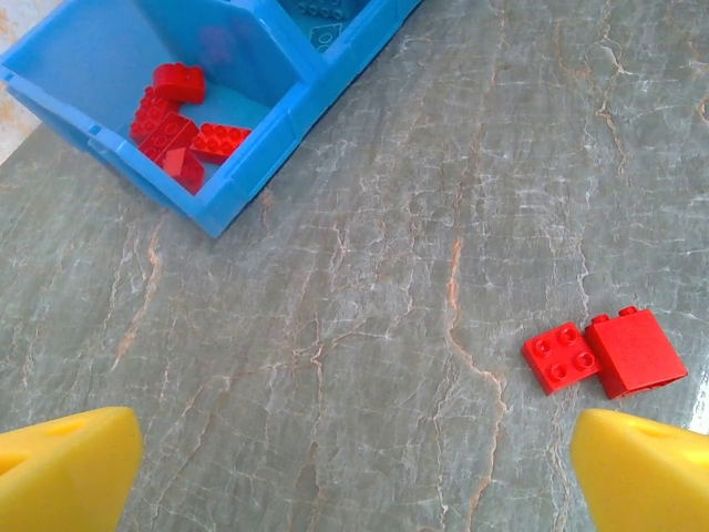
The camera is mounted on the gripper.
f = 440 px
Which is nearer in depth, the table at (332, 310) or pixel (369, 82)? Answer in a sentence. The table at (332, 310) sits closer.
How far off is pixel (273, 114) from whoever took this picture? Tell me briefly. Looks like 13.5 inches.
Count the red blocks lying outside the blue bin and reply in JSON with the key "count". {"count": 2}
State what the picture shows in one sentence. The picture shows a gripper's view of red toy bricks on a veined stone-like surface, with a blue compartmented bin holding more bricks nearby.
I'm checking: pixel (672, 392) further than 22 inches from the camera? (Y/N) N
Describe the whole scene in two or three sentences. A grey-green stone-patterned surface with pale and rusty veins fills most of the view. A blue divided bin at the upper left holds several red toy bricks, and a couple more red bricks sit together on the surface at the right. Two yellow gripper fingertips reach in from the lower left and lower right edges.
